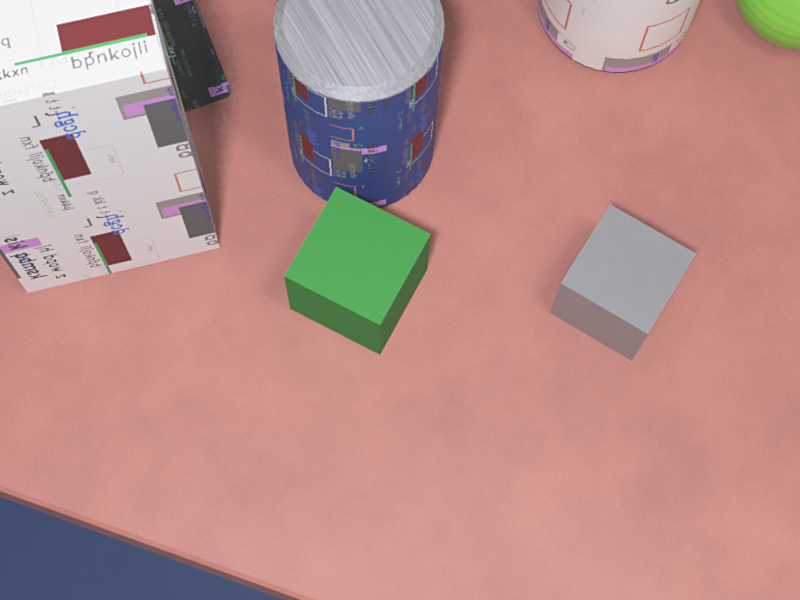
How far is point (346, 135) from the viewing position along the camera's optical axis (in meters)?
0.601

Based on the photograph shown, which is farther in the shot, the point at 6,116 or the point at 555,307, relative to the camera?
the point at 555,307

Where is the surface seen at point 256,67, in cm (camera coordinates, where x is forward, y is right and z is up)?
(70.4, -6.7, 10.9)

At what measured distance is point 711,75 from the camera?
0.706 metres

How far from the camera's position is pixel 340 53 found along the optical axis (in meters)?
0.572

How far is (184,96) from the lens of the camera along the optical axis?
69.8 centimetres

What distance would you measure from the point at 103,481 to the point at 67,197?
0.132 m

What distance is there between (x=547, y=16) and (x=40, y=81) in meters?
0.274

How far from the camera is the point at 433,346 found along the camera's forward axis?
66.3 centimetres

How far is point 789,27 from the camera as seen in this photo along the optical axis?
0.673m

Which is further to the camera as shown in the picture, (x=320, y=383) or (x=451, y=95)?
(x=451, y=95)

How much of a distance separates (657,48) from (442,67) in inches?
3.93

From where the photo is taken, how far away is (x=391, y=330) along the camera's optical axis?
65.9 cm

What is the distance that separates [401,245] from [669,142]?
14.9 cm

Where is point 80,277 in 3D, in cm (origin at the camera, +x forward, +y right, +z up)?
(66.7, -14.2, 1.0)

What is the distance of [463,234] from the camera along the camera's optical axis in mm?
680

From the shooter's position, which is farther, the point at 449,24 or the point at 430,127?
the point at 449,24
